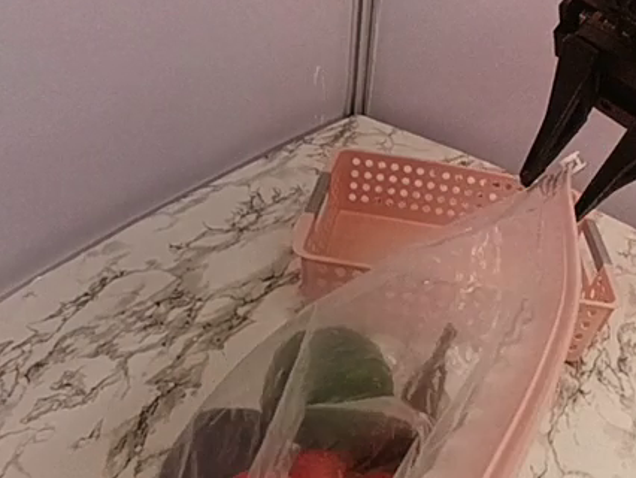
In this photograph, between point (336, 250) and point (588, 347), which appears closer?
point (588, 347)

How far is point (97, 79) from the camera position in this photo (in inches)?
19.42

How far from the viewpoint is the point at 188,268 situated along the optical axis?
0.517 m

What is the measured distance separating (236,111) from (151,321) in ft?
1.143

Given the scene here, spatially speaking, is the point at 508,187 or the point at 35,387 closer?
the point at 35,387

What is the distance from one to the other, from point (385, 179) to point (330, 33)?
1.087ft

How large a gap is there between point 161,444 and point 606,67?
1.255ft

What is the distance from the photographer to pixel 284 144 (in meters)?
0.794

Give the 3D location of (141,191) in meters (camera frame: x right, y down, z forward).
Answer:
(-0.221, -0.061, 0.603)

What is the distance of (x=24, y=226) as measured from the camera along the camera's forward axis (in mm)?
484

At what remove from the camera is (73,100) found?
480 mm

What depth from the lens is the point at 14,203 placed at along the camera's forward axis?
0.465 metres

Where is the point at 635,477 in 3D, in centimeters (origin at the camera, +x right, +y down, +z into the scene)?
(26.5, 19.1, 32.7)

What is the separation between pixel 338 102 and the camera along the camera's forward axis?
86.6 cm

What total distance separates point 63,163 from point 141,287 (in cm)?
16.4

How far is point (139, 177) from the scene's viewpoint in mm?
593

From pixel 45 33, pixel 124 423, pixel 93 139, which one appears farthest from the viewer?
pixel 93 139

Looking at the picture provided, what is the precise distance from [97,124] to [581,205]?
0.486 meters

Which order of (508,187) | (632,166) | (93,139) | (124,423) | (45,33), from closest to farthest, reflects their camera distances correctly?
(632,166) < (124,423) < (45,33) < (93,139) < (508,187)

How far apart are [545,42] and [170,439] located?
0.696 m

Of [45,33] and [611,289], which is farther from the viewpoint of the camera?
[45,33]

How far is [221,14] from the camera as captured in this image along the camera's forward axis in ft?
1.936

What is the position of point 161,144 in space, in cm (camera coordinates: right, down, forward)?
(-19.3, -12.0, 60.2)
